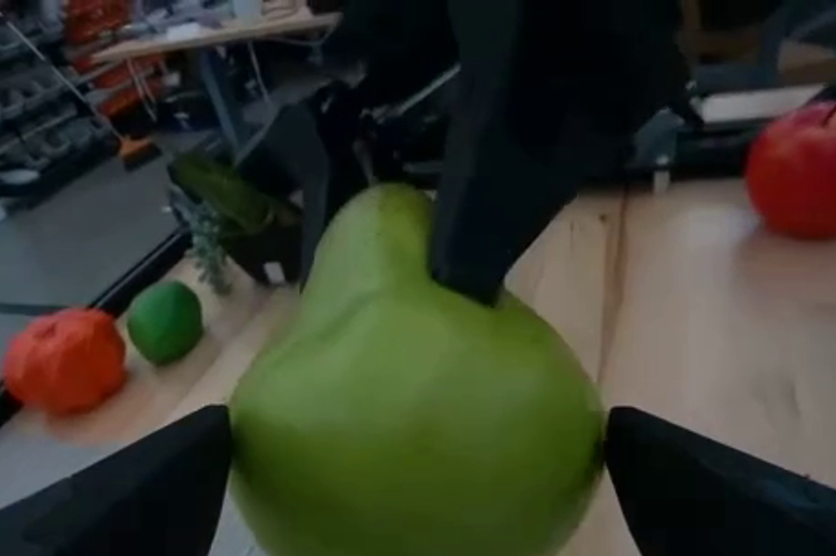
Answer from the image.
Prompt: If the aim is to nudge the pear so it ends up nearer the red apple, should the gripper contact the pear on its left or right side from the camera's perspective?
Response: left

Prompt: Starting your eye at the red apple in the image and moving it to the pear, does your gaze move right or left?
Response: left

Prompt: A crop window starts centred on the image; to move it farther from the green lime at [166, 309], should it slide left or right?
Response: right

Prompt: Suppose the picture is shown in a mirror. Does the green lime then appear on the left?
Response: no

